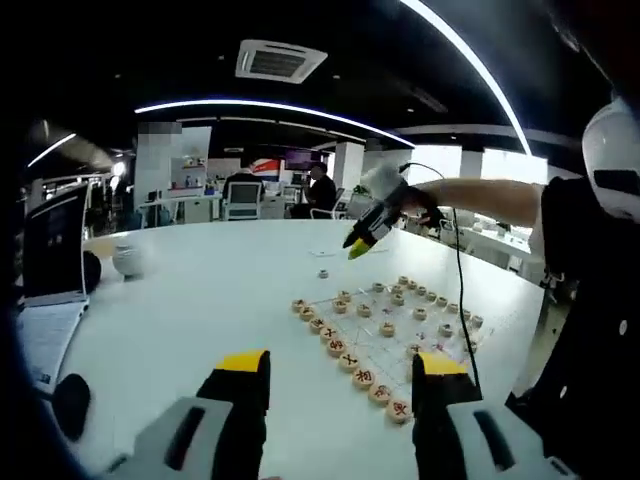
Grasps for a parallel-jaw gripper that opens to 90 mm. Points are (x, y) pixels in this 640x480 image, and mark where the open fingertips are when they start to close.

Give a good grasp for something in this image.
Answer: [[433, 326], [456, 336]]

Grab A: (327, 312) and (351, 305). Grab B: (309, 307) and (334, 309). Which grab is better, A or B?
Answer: A

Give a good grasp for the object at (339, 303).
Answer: [[327, 307], [351, 308]]

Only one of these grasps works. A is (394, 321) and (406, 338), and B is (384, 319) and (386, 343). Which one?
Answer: B

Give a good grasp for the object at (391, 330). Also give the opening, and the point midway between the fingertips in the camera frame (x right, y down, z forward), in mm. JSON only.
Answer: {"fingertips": [[372, 327], [400, 334]], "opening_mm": 46, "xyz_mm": [81, 115, 314]}

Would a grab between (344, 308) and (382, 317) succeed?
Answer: No

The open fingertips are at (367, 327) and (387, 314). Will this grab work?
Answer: No

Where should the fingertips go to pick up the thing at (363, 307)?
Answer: [[351, 318], [373, 307]]

